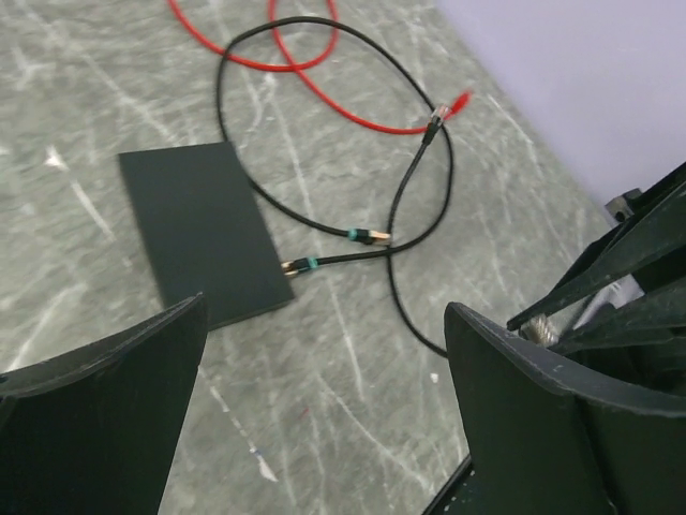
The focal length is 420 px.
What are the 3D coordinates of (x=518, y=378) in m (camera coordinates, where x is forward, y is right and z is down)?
(0.088, 0.037, 0.025)

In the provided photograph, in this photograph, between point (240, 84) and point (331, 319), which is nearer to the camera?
point (331, 319)

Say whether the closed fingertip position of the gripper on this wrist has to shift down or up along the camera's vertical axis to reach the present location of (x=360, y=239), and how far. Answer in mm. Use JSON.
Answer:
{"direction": "up", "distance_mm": 38}

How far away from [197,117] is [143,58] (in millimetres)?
81

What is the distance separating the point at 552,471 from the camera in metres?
0.073

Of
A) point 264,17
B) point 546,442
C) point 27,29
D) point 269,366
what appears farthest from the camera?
point 264,17

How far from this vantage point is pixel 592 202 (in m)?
0.639

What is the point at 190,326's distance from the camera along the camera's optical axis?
0.133 metres

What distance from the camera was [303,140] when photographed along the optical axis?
1.487 feet

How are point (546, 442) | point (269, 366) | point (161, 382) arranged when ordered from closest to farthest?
1. point (546, 442)
2. point (161, 382)
3. point (269, 366)

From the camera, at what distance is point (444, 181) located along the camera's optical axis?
51.8 centimetres

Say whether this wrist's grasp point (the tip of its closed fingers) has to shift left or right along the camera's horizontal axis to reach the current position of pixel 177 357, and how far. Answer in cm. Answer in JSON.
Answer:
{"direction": "left", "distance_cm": 4.2}

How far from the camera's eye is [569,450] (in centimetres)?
6.8

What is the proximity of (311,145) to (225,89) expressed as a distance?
105 millimetres

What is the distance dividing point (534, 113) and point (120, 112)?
23.65 inches

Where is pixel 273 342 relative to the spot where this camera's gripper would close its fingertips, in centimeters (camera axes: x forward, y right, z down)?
(20.7, -5.1, 5.2)

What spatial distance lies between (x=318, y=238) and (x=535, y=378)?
0.340 meters

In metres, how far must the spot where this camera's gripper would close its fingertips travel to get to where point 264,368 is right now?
0.216

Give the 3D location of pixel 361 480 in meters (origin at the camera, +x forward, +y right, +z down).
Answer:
(0.342, 0.017, 0.180)

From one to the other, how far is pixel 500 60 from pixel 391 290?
0.483 metres

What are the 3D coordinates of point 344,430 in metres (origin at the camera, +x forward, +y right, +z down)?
(0.352, 0.003, 0.143)

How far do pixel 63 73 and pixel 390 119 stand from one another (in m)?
0.345

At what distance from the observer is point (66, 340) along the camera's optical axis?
29.6cm

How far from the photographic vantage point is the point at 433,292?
0.446m

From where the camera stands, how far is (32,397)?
2.60 inches

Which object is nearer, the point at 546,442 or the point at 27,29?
the point at 546,442

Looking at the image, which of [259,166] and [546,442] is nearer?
[546,442]
